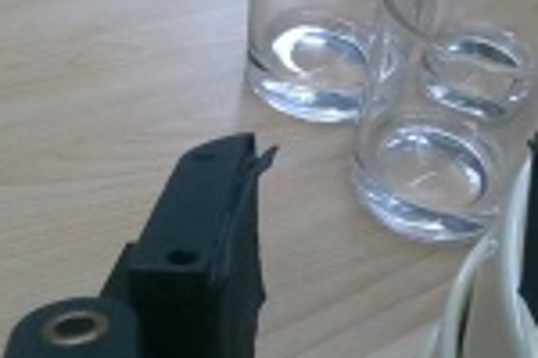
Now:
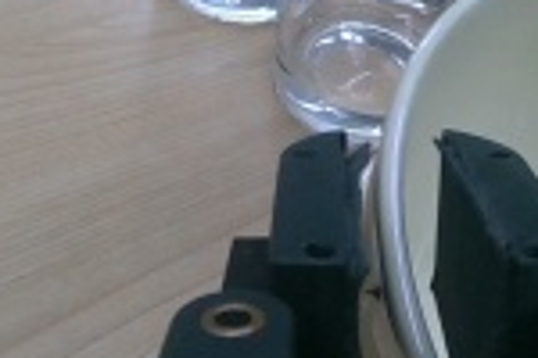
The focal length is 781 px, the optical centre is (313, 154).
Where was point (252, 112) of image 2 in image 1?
[330, 204]
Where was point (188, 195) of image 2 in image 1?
[271, 275]
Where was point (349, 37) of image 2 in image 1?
[416, 139]
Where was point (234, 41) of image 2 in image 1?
[313, 138]
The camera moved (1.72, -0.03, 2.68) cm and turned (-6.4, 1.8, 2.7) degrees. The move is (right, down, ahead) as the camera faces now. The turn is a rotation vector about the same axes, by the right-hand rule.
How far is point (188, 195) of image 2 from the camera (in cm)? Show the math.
Same point in image 1: (271, 275)
Lens distortion: small
Corrected for the turn = (271, 275) rotated by (6.4, -1.8, -2.7) degrees = (251, 189)
Shift in x = 251 − 188 = 63 px
Pixels from centre = 251 − 313 = -62 px
Depth = (focal length × move right − pixels from centre × move ahead) / shift = (781 × 1.72 − (-62) × 2.68) / 63 = (1343.32 − (-166.16)) / 63 = 1509.48 / 63 = 24.0 cm
